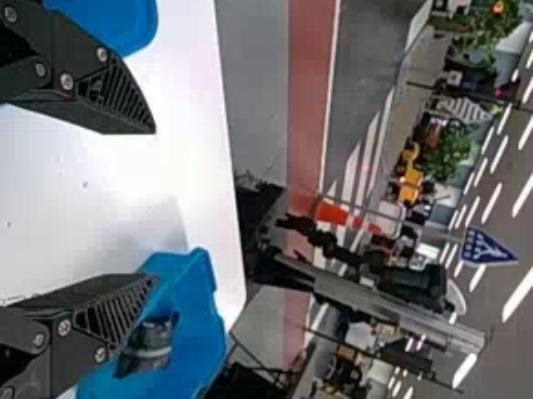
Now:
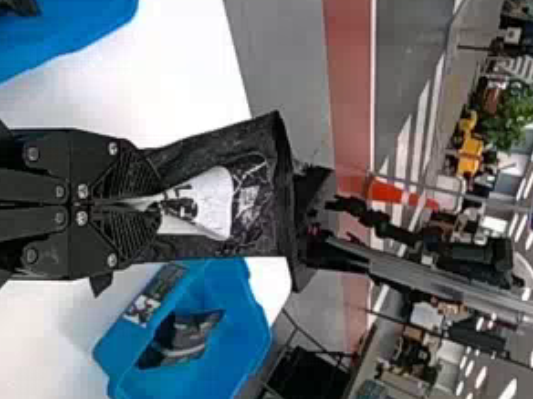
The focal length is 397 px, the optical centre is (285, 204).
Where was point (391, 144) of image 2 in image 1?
[340, 168]
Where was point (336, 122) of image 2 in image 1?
[291, 143]
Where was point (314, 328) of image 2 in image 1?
[254, 344]
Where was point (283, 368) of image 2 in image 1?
[221, 384]
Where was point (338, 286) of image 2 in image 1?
[280, 303]
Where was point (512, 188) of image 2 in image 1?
[445, 218]
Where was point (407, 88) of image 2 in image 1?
[359, 117]
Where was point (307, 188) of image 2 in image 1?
[260, 205]
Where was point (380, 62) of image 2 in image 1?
[336, 90]
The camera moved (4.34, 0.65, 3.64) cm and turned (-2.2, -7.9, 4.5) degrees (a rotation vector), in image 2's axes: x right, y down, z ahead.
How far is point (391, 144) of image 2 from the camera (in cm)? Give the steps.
Match in image 1: (340, 168)
Lens distortion: small
Without the rotation = (340, 168) rotated by (2.2, 7.9, -4.5) degrees = (394, 145)
Parallax in x = 394 - 391 = 3 px, too small to triangulate
Depth ≈ 472.9 cm
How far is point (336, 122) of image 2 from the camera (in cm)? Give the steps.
Match in image 1: (291, 143)
Lens distortion: small
Without the rotation = (291, 143) rotated by (2.2, 7.9, -4.5) degrees = (341, 124)
Parallax in x = 341 - 336 = 5 px, too small to triangulate
Depth ≈ 304.8 cm
